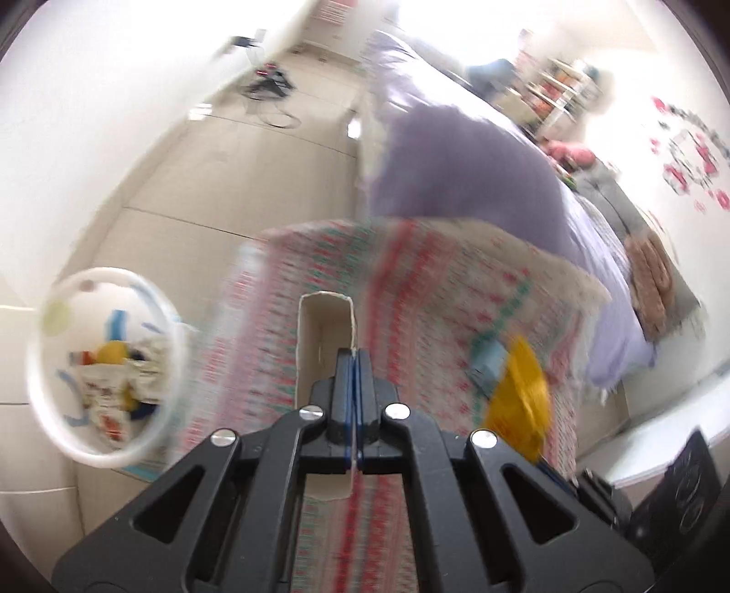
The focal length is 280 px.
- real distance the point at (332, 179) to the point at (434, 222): 760 millimetres
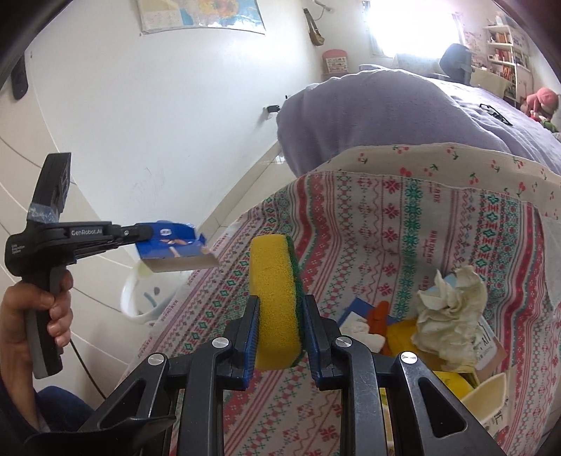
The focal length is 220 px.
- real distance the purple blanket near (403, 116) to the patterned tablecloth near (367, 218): 122 millimetres
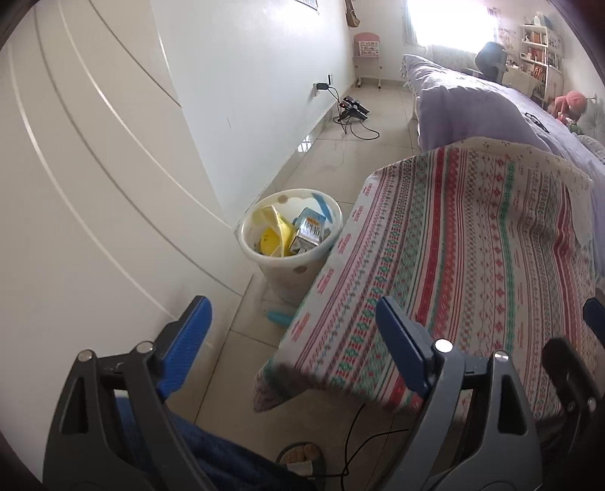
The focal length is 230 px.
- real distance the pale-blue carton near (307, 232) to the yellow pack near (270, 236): 83 millimetres
